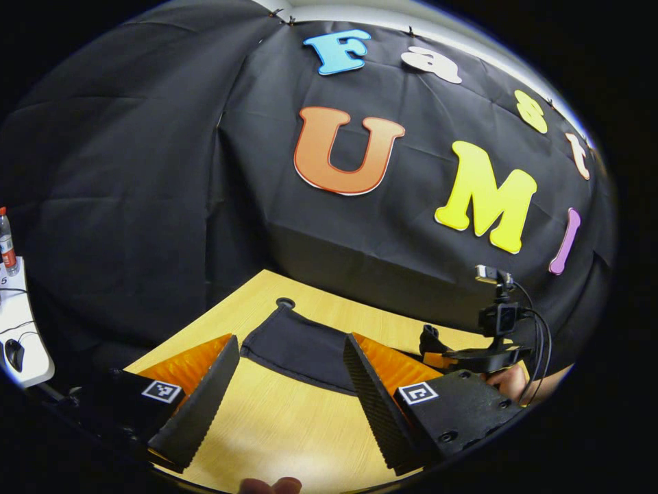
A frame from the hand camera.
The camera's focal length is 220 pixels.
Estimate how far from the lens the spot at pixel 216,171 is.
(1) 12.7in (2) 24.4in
(2)
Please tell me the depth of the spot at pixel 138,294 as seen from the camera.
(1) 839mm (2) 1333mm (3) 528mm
(3)
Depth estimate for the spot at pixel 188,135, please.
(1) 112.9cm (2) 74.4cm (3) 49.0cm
(3)
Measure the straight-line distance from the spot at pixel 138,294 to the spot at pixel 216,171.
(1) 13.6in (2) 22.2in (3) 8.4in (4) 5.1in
(2)
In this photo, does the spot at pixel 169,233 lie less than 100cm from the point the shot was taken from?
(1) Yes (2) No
(1)
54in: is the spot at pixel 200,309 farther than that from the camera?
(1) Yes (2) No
(2)
